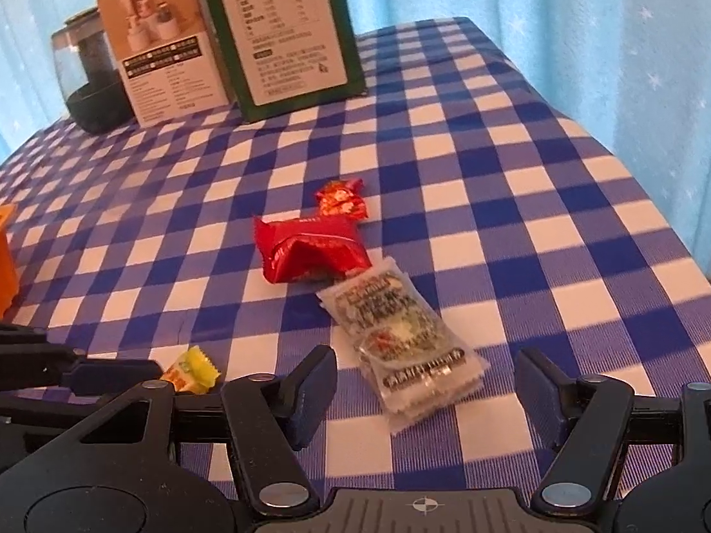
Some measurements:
1. What's the actual width across the red candy at x=313, y=246?
A. 2 cm B. 3 cm
B
2. Need depth of the red candy at x=313, y=246 from the camera.
A. 25 cm B. 47 cm
A
3. How long is the red candy at x=313, y=246 in actual size?
A. 6 cm B. 4 cm
A
